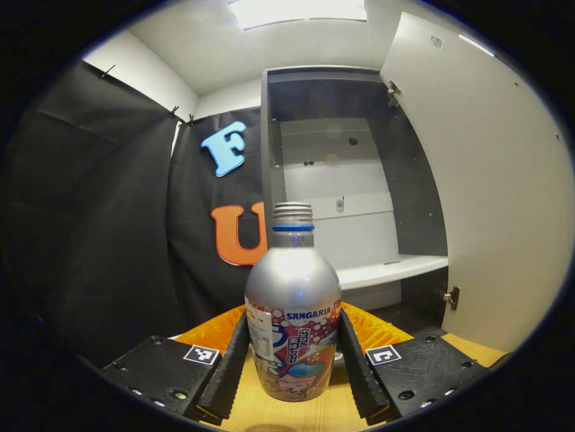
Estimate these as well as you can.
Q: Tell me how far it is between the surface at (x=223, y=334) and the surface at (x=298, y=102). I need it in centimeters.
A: 67 cm
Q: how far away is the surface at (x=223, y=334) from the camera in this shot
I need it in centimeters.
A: Its depth is about 9 cm.
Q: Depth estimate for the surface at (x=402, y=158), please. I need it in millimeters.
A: About 441 mm.
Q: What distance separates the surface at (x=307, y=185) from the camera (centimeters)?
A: Maybe 60 cm.
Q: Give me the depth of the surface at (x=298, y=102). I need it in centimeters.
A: The depth is 53 cm.
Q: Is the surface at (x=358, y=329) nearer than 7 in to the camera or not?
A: yes
